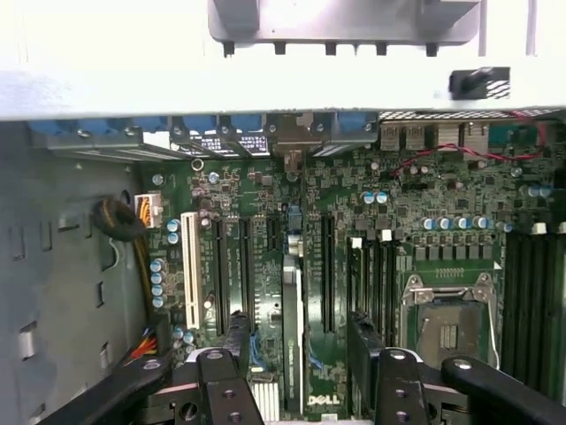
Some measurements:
Question: Estimate the camera's range to the motherboard at pixel [354, 220]. Report lengths in cm.
Answer: 26.3 centimeters

Question: Does pixel [488, 252] lie beyond 40 centimeters of the camera? Reply YES or NO.
Answer: NO

Question: If I'm looking through this camera, how far away is pixel [66, 124]? Report lengths in cm.
Answer: 14.2 centimeters

